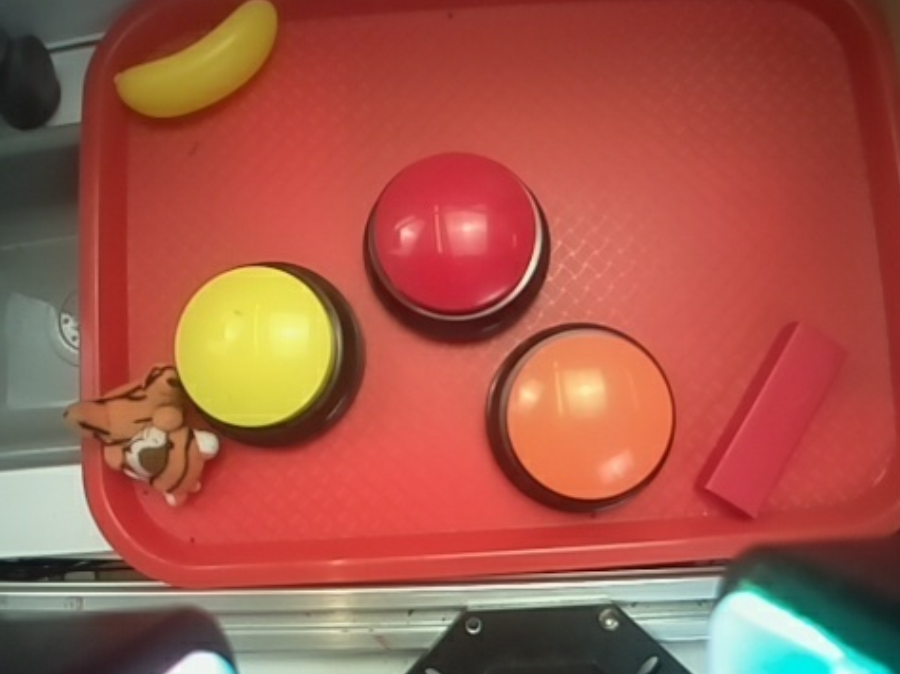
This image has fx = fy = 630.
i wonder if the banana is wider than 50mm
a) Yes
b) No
b
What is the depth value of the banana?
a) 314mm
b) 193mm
a
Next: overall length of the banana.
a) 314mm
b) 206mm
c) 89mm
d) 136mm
c
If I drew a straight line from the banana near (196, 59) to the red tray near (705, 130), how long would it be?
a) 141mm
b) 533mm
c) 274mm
c
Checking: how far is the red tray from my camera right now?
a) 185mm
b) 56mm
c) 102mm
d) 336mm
d
